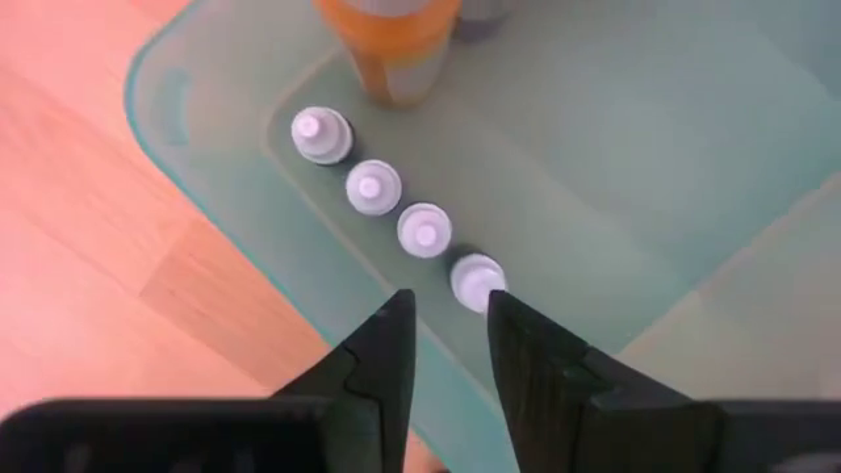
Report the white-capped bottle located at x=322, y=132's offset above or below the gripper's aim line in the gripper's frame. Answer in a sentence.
It's 0.038 m up in the gripper's frame.
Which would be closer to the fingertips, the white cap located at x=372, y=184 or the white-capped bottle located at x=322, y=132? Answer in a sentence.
The white cap is nearer.
